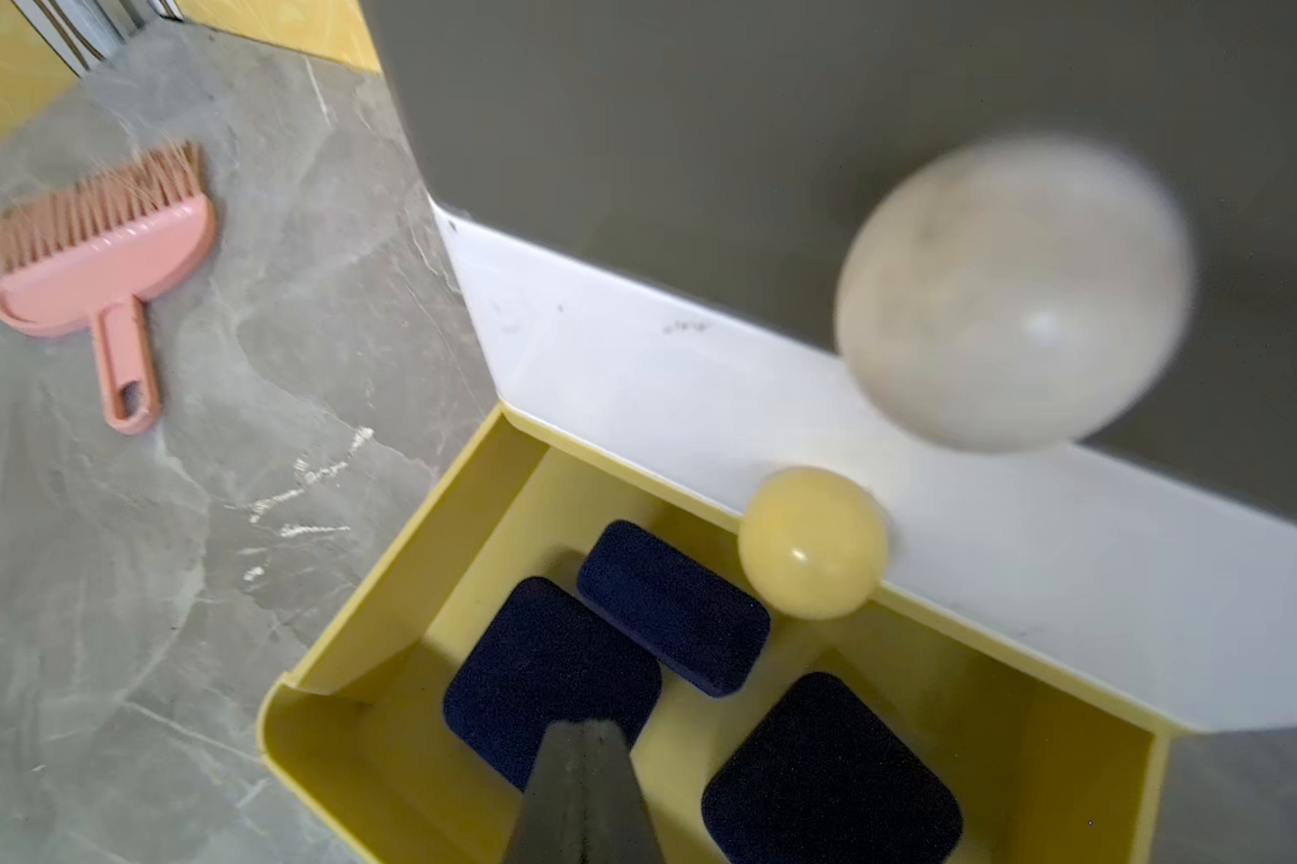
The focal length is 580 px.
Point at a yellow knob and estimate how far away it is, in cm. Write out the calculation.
Pixel: (814, 523)
Edges: (739, 542), (887, 542)
Size in the image = 887 - 739 = 148 px
True size ≈ 2.9 cm
Depth = focal length × true size / size in the image = 580 × 2.9 / 148 = 11.4 cm
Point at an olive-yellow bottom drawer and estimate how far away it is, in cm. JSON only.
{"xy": [1047, 758], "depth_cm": 17.4}
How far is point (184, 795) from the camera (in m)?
0.206
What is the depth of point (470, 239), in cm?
12.1
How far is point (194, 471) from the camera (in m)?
0.270
